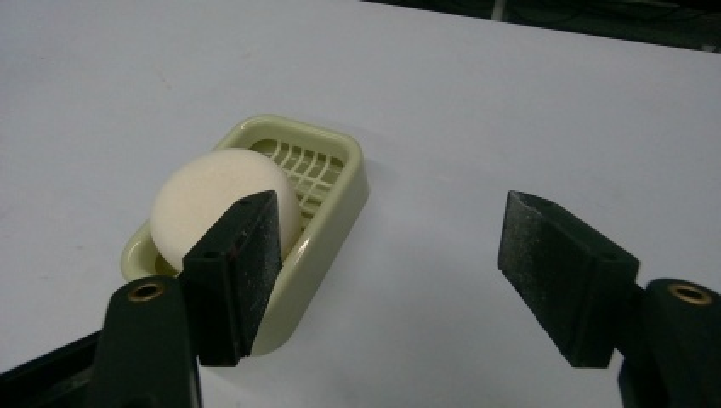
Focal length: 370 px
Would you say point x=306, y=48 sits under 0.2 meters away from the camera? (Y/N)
N.
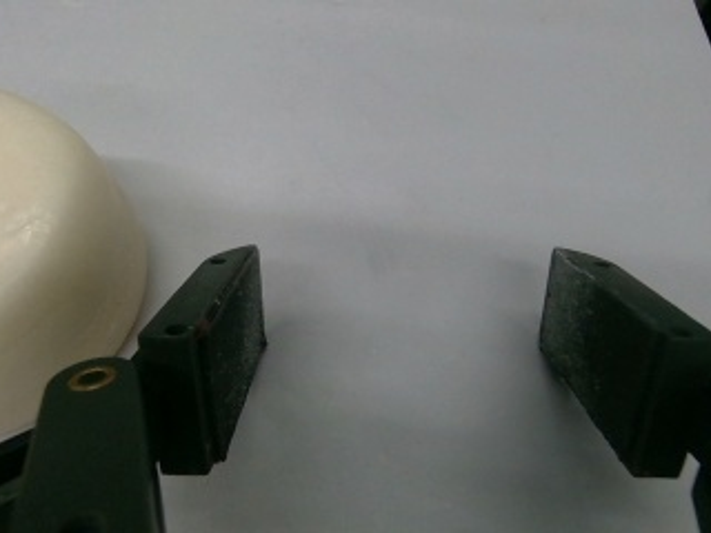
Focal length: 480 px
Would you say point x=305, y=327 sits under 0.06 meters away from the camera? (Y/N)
N.
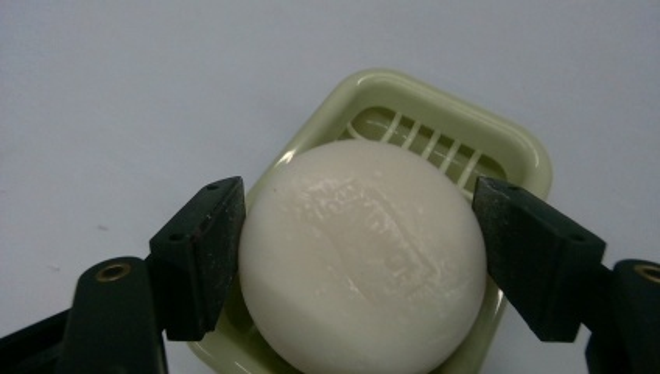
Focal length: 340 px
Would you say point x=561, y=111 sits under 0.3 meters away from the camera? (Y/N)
Y.
